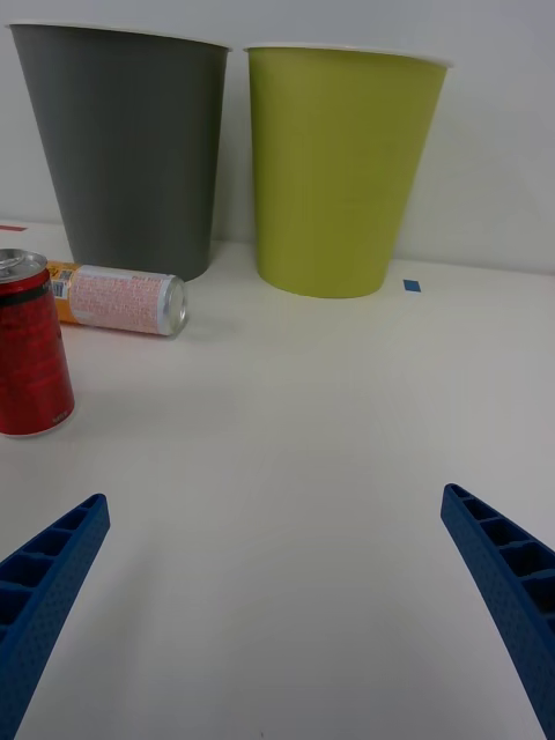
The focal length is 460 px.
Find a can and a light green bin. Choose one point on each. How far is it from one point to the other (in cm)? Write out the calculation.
Can: pixel (35, 386), depth ≈ 26.5 cm
Light green bin: pixel (335, 157), depth ≈ 42.1 cm
Offset across the image ≈ 28.7 cm
Depth offset = 42.1 − 26.5 = 15.6 cm
Straight-line distance = √(offset across the image² + depth offset²) = √(28.7² + 15.6²) = 32.7 cm
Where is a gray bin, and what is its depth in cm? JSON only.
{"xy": [130, 145], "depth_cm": 41.1}
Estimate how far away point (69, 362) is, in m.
0.361
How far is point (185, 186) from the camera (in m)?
0.459
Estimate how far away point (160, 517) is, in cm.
24.1
